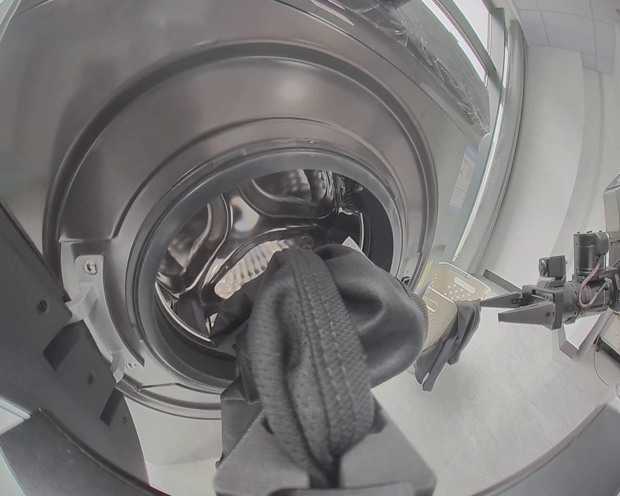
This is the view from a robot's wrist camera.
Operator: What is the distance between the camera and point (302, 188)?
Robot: 49.2 cm
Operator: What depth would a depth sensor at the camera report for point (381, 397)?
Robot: 55.1 cm
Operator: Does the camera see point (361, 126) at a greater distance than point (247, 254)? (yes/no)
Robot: No
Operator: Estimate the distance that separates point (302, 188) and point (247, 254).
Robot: 20.8 cm
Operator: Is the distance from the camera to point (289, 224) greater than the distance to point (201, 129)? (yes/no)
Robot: Yes
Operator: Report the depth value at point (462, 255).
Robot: 168.5 cm
